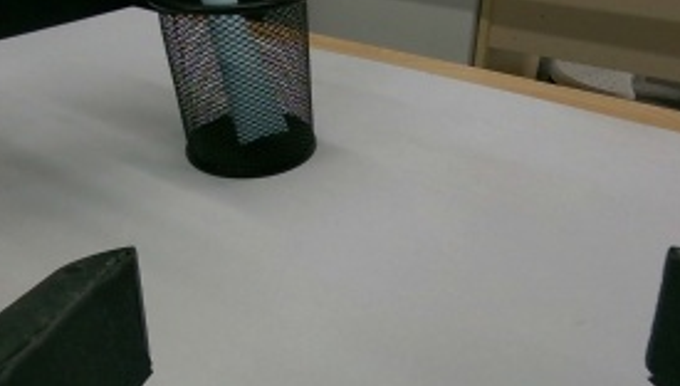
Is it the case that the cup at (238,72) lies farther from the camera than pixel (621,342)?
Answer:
yes
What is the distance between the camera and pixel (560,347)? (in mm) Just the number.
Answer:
207
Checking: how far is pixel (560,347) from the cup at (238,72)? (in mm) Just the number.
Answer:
205
